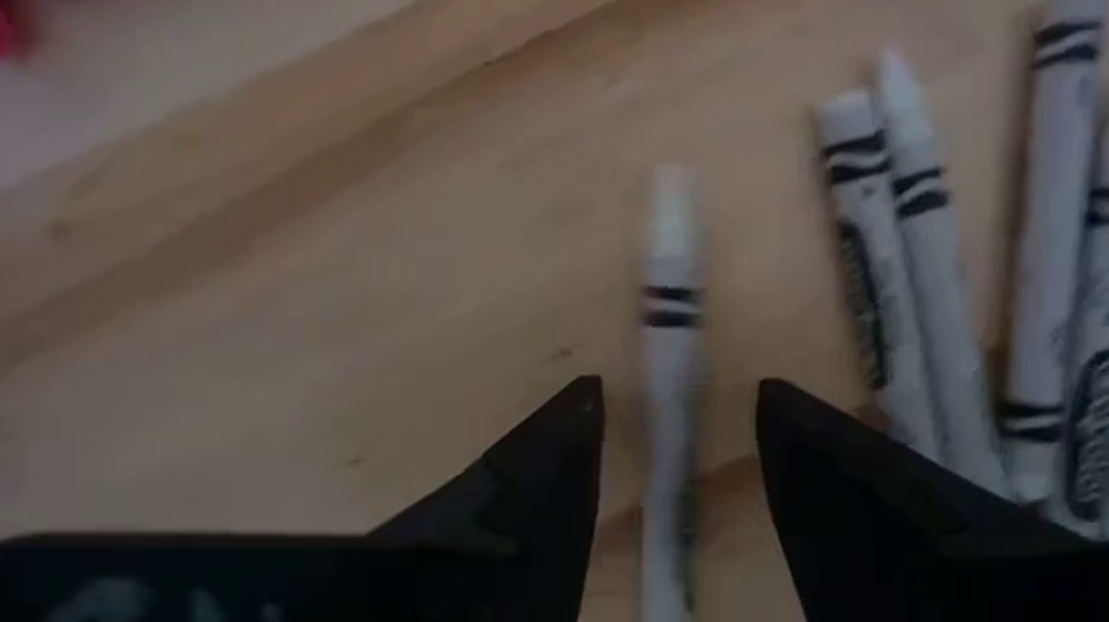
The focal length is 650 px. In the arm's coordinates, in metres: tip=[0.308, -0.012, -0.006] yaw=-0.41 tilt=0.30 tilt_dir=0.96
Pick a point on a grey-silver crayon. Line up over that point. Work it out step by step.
Grey-silver crayon: pixel (1068, 34)
Where the gripper would land: (683, 409)
Offset right in the picture ≈ 0.061 m
Offset up in the picture ≈ 0.061 m
Picture right, in the arm's axes = (cos(yaw), sin(yaw)) = (cos(-0.41), sin(-0.41)) = (0.917, -0.399)
Picture up, in the arm's axes = (-sin(yaw), cos(yaw)) = (0.399, 0.917)
Move = offset right * picture right + offset up * picture up = 0.061 * (0.917, -0.399) + 0.061 * (0.399, 0.917) = (0.080, 0.032) m
Goal = tip + move = (0.308, -0.012) + (0.080, 0.032) = (0.388, 0.020) m
Length of the move = sqrt(0.080^2 + 0.032^2) = 0.086 m
Lined up before moving (within 0.02 m)? 0.086 >= 0.02, so no
